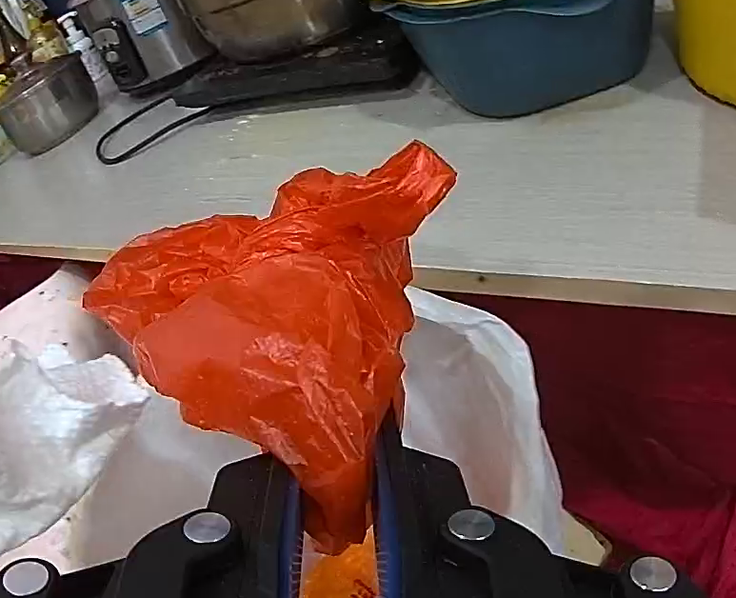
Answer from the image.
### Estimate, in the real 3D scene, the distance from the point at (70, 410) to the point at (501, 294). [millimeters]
217 mm

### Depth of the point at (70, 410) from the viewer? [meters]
0.156 m

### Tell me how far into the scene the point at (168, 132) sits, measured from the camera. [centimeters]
64.1 cm

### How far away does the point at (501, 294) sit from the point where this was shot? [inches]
11.9 in

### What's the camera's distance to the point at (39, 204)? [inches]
25.4 in

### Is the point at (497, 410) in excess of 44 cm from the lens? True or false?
false

